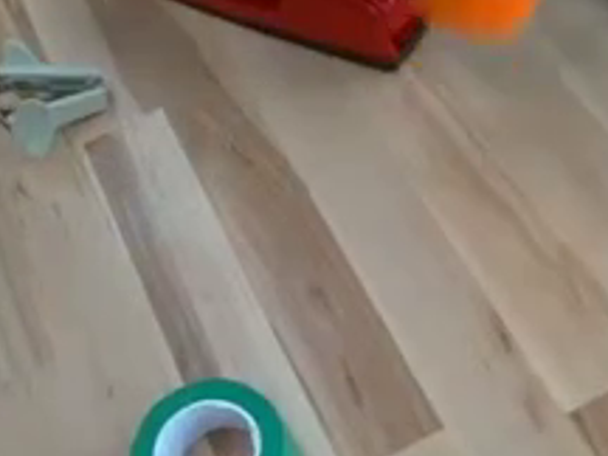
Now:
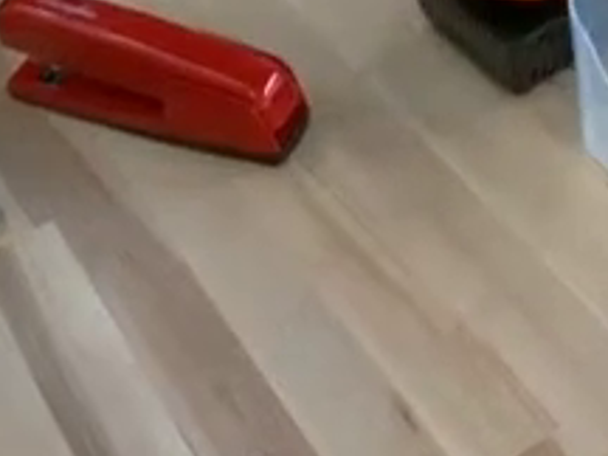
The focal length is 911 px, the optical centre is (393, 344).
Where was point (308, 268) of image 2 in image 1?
[414, 179]
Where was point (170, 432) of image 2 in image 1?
[263, 328]
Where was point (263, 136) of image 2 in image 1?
[380, 39]
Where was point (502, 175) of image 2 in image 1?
out of view
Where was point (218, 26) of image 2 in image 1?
out of view
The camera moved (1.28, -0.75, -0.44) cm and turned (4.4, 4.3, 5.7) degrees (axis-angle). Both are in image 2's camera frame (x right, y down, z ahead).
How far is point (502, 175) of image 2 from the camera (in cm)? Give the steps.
Match in image 1: out of view, so can't triangulate
Depth by eye ≈ 45.2 cm
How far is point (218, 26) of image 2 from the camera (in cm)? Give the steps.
Match in image 1: out of view, so can't triangulate
Depth by eye ≈ 53.8 cm
